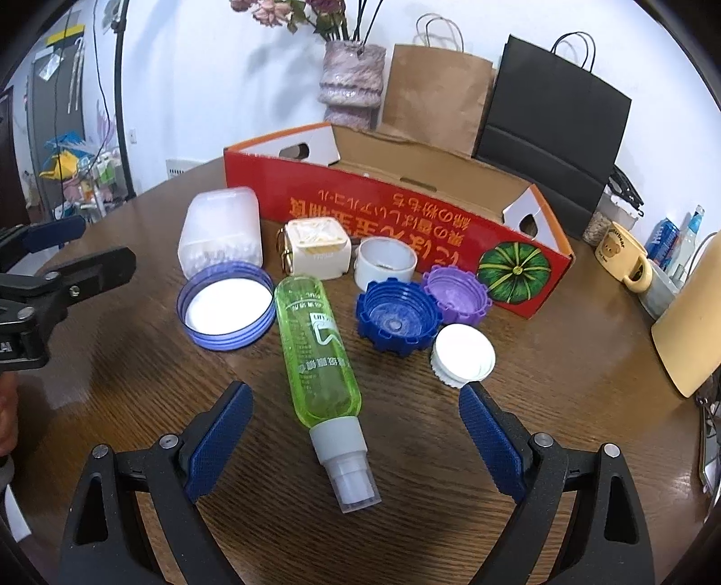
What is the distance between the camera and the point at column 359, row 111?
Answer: Around 46 cm.
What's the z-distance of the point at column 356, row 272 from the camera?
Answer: Around 20 cm.
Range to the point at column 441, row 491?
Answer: Around 11 cm.
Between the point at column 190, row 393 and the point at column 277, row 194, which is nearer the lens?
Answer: The point at column 190, row 393.
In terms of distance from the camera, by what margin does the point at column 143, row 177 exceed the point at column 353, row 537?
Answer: Around 93 cm.
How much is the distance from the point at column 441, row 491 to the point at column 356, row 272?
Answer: Around 16 cm.
